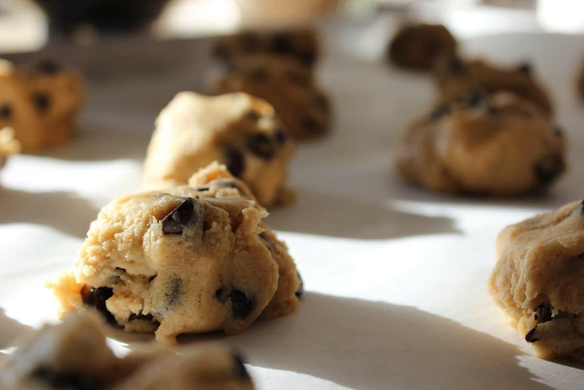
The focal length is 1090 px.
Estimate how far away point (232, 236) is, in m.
0.22
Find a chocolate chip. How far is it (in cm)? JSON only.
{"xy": [180, 217], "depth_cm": 21.2}
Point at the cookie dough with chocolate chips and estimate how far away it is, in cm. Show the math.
Pixel: (183, 261)
Opposite edges: (50, 285), (288, 255)
Size in the image = sqrt((288 - 50)^2 + (285 - 255)^2) = 240 px
True size ≈ 4.8 cm
Depth = focal length * true size / size in the image = 1090 * 4.8 / 240 = 21.8 cm
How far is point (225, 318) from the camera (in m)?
0.22
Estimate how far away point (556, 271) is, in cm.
21.6
